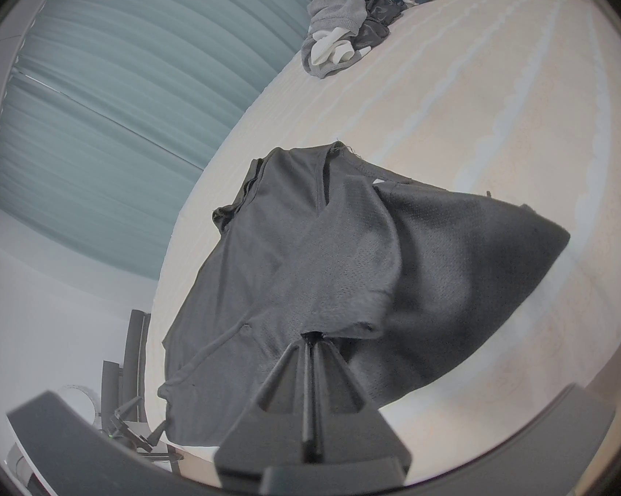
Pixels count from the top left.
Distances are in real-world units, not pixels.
The distance of the spot at pixel (373, 88) from the spot at pixel (198, 242) is about 513 millimetres.
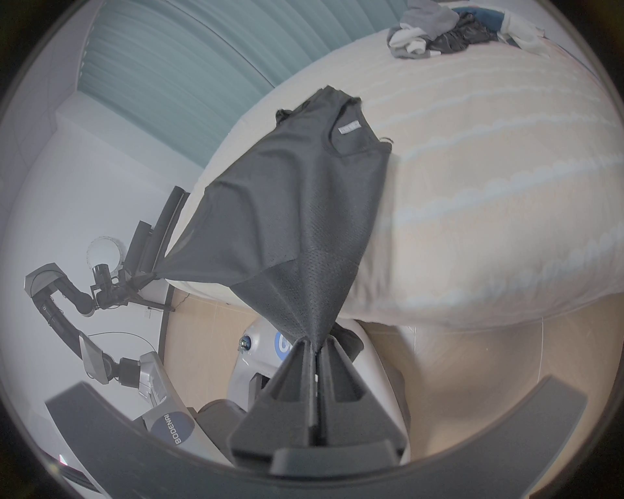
The distance of the spot at pixel (440, 351) from the spot at pixel (197, 189) is about 1234 millimetres.
